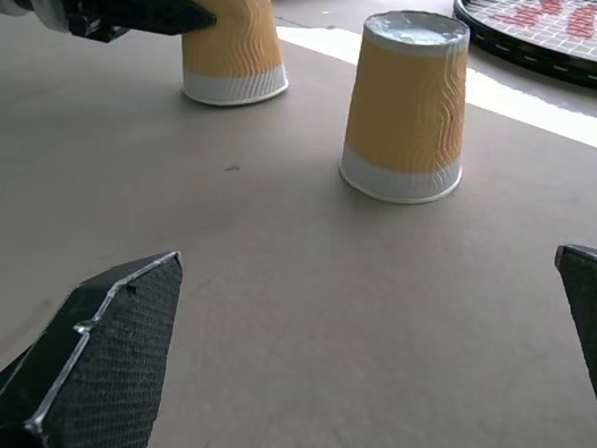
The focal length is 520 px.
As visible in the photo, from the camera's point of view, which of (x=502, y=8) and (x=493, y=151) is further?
(x=502, y=8)

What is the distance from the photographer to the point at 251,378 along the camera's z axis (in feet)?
0.65

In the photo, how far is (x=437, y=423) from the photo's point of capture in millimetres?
182

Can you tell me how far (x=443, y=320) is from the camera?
0.22 m

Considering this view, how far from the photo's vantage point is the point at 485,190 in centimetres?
28.8

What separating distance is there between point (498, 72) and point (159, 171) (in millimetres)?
277

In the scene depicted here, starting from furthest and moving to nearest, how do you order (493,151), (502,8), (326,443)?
(502,8) > (493,151) > (326,443)

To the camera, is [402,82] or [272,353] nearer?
[272,353]

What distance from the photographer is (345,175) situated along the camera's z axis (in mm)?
298

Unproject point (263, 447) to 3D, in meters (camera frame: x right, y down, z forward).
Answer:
(-0.012, 0.076, 0.178)

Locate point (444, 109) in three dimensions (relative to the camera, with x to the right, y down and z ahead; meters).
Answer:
(0.074, -0.058, 0.257)

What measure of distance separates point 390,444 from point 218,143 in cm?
21.7

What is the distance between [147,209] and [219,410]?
13.0cm

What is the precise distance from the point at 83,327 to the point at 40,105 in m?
0.36

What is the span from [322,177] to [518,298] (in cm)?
12.6

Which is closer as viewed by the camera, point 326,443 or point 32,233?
point 326,443

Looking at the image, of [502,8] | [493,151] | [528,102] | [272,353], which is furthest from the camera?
[502,8]

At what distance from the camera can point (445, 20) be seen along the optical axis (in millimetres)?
263

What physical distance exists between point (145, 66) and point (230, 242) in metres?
0.23

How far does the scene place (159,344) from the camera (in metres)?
0.09

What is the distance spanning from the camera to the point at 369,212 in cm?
27.6

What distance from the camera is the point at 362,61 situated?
0.26 m

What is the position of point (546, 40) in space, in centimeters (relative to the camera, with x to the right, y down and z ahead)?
(21.0, -15.6, 42.6)
